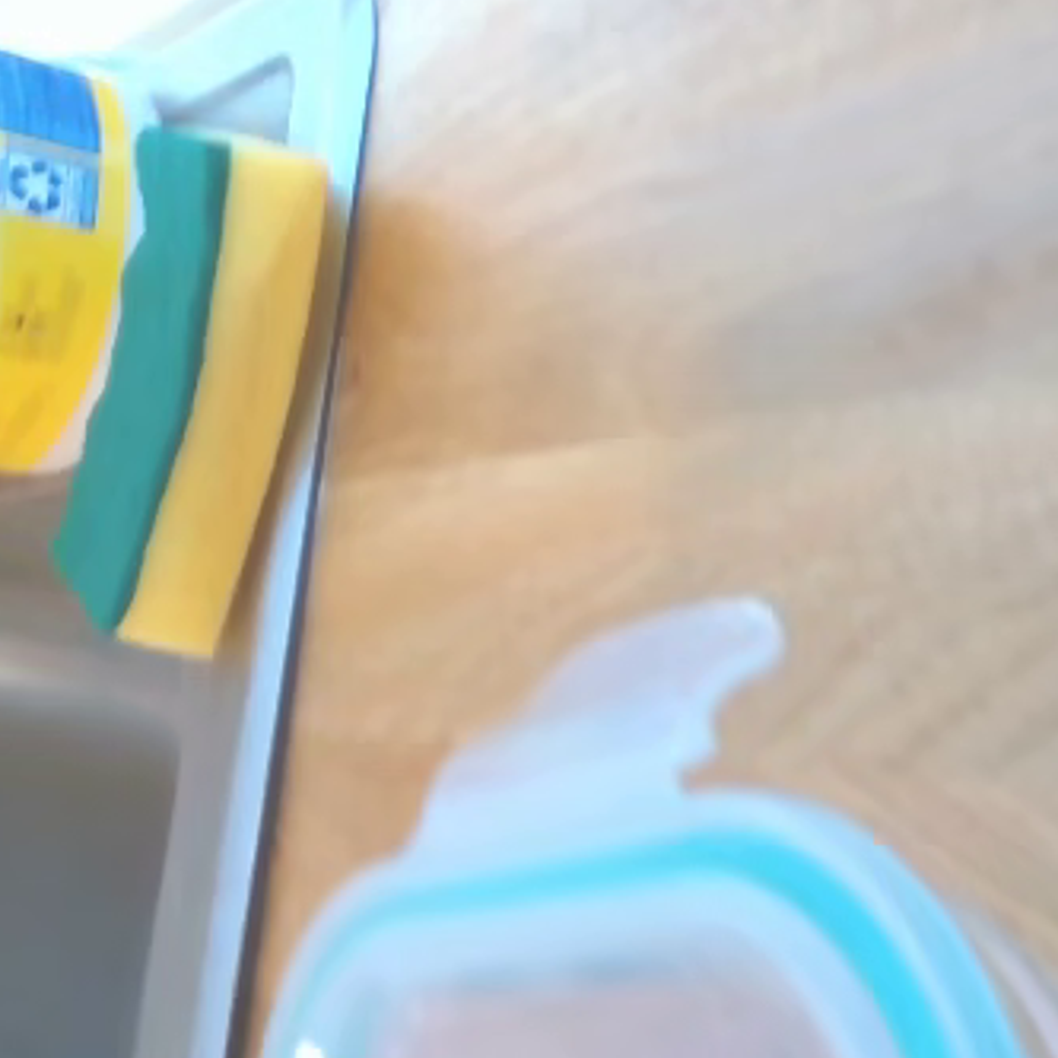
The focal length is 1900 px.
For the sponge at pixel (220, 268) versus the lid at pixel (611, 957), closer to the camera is the lid.
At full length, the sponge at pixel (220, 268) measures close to 10.7 cm.
